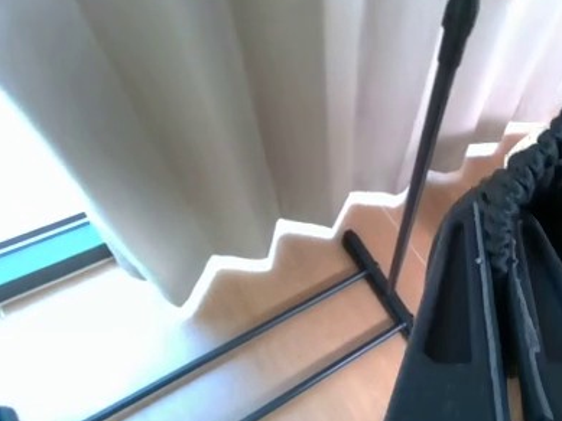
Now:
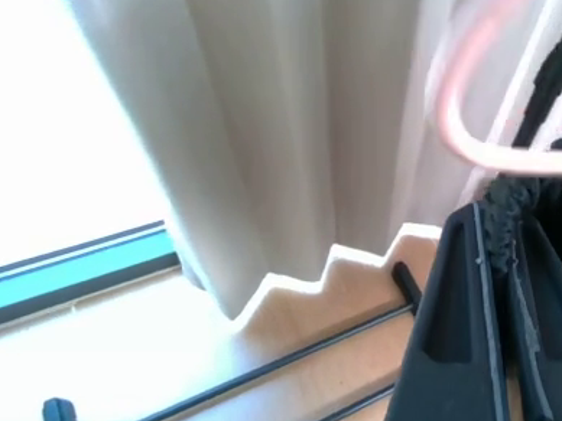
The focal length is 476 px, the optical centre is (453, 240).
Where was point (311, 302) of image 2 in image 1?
[261, 279]
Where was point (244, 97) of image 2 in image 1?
[147, 66]
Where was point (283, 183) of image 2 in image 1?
[208, 158]
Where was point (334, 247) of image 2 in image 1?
[279, 222]
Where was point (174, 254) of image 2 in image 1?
[104, 246]
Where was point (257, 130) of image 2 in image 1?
[169, 102]
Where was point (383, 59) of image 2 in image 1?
[296, 17]
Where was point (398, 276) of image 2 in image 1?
[348, 244]
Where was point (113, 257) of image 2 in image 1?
[38, 253]
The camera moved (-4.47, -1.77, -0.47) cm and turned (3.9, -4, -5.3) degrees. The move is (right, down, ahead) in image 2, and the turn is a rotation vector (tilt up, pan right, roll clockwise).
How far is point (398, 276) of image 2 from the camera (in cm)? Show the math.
Same point in image 1: (348, 244)
Lens distortion: small
Corrected for the turn = (348, 244) rotated by (-3.9, 4, 5.3) degrees = (381, 268)
Shift in x = 381 − 398 = -17 px
Pixels from centre = 381 − 453 = -72 px
Depth = (focal length × move right − pixels from centre × move ahead) / shift = (476 × (-4.47) − (-72) × (-0.47)) / (-17) = (-2127.72 − 33.84) / (-17) = -2161.56 / (-17) = 127.2 cm
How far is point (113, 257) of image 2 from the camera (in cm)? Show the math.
Same point in image 1: (38, 253)
Lens distortion: small
Corrected for the turn = (38, 253) rotated by (-3.9, 4, 5.3) degrees = (92, 249)
Shift in x = 92 − 113 = -21 px
Pixels from centre = 92 − 453 = -361 px
Depth = (focal length × move right − pixels from centre × move ahead) / shift = (476 × (-4.47) − (-361) × (-0.47)) / (-21) = (-2127.72 − 169.67) / (-21) = -2297.39 / (-21) = 109.4 cm
